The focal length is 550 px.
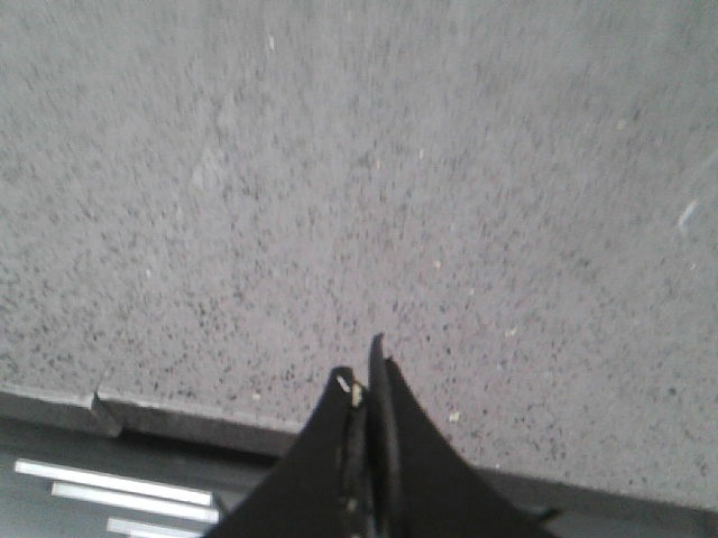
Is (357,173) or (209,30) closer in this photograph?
(357,173)

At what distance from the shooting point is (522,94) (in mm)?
335

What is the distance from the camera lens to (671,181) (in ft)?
0.990

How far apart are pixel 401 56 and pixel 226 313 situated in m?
0.203

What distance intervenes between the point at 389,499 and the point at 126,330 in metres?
0.190

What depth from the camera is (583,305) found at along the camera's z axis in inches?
9.94

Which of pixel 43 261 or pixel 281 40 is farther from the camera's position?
pixel 281 40

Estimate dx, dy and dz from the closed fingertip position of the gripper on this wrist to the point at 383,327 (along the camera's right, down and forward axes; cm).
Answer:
(0.9, -0.1, 12.3)

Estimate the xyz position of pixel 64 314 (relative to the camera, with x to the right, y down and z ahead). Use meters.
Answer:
(-0.122, 0.025, 0.234)

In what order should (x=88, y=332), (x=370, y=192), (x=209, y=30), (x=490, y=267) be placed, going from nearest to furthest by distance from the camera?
(x=88, y=332) < (x=490, y=267) < (x=370, y=192) < (x=209, y=30)

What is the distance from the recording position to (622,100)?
33.8 cm

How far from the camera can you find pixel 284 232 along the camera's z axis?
26.5 centimetres

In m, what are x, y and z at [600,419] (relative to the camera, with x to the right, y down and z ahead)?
(0.098, 0.065, 0.223)

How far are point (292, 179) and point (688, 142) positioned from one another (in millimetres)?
228

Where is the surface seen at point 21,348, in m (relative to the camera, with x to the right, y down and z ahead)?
(-0.134, 0.037, 0.225)

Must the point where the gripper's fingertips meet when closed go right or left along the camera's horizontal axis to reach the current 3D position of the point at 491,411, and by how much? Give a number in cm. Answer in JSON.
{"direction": "right", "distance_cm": 5.1}

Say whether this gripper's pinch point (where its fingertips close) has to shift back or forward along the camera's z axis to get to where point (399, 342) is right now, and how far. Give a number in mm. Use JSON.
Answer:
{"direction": "forward", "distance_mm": 119}

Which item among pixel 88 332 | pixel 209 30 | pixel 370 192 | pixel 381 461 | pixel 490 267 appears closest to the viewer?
pixel 381 461

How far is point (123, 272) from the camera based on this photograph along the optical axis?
0.247 m

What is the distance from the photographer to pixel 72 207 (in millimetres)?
265

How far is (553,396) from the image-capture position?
0.227m

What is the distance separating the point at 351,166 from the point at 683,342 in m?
0.176

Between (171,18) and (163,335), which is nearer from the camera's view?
(163,335)

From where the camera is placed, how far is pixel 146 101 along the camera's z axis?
1.012 ft

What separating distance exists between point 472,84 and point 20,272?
26.2 cm

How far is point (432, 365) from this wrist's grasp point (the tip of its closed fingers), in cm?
11.9

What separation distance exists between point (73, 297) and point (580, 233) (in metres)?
0.238
